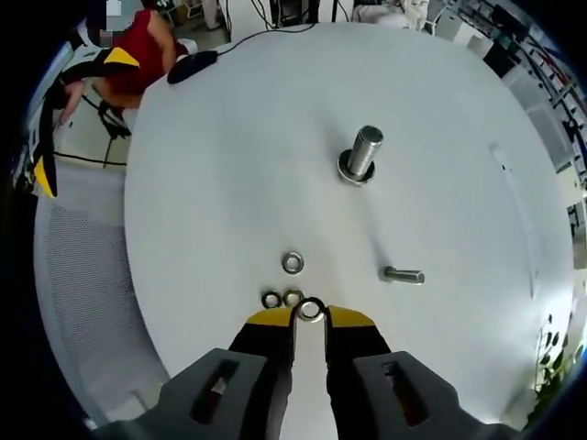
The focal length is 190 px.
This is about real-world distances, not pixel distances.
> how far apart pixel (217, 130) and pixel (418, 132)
25.6 centimeters
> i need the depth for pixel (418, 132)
19.7 centimeters
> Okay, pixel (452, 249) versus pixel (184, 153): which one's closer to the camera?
pixel (452, 249)
